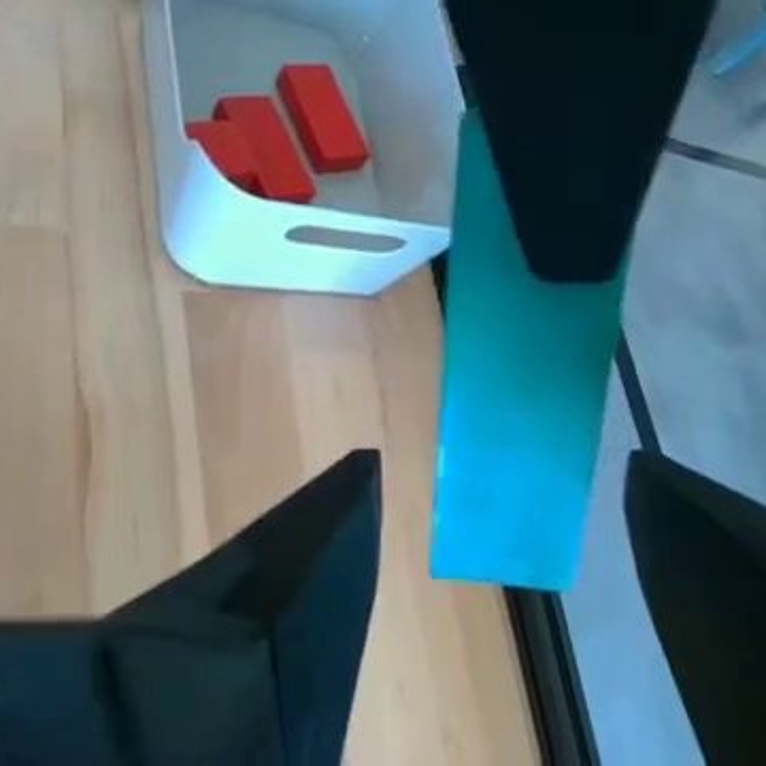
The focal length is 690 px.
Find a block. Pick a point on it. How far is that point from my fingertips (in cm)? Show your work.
Where the fingertips would meet: pixel (498, 497), depth ≈ 10.9 cm
Block: pixel (307, 84), depth ≈ 38.2 cm
Forward = object depth − fingertip depth = 38.2 − 10.9 = 27.3 cm
Right of the fingertips ≈ -7.9 cm
Down from the fingertips ≈ -18.2 cm
Total distance = √(forward² + right² + down²) = √(27.3² + (-7.9)² + (-18.2)²) = 33.7 cm
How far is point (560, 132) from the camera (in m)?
0.073
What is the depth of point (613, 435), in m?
1.624
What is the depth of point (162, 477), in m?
0.284
